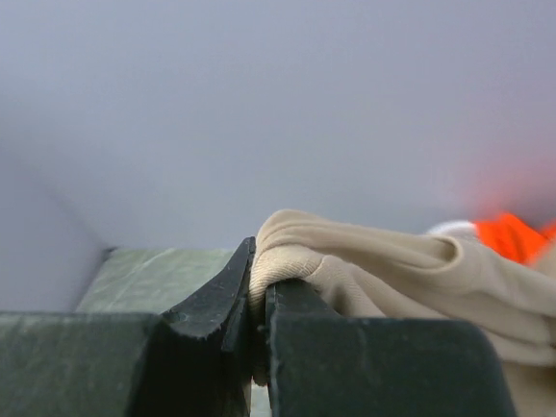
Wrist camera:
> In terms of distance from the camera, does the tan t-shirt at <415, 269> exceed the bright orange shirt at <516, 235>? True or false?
false
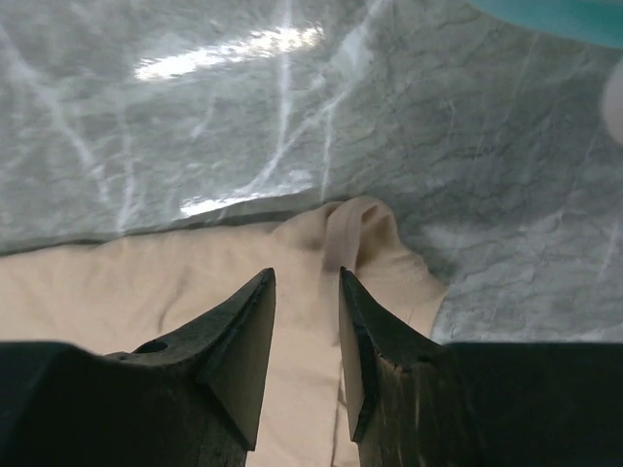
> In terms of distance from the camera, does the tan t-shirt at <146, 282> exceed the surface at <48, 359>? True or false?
true
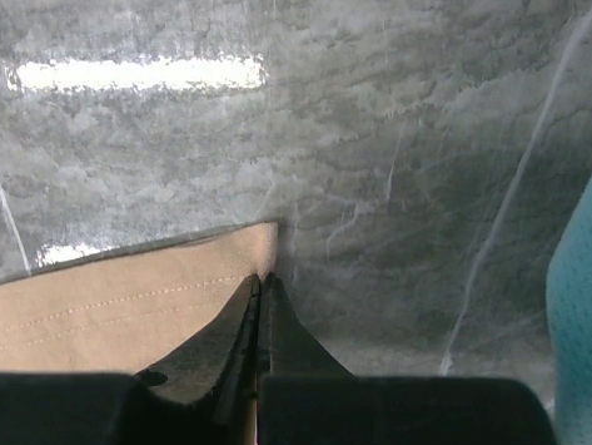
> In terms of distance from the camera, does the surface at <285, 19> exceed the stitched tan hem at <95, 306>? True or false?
false
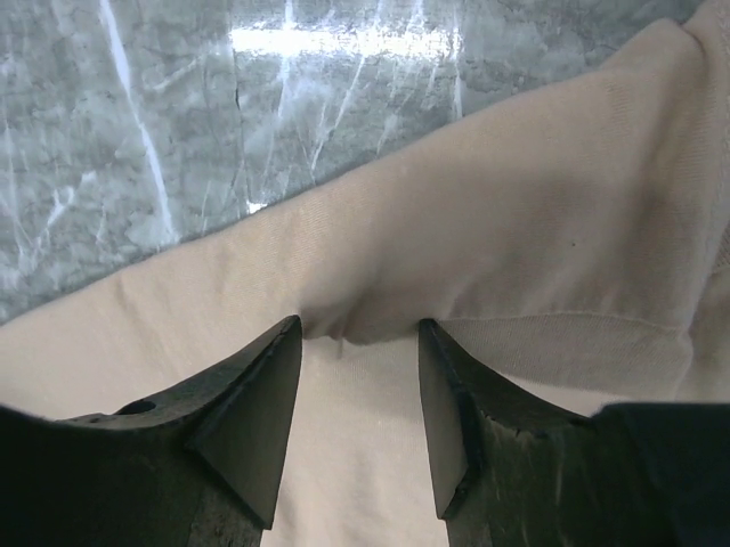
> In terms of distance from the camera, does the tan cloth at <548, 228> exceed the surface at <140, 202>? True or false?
false
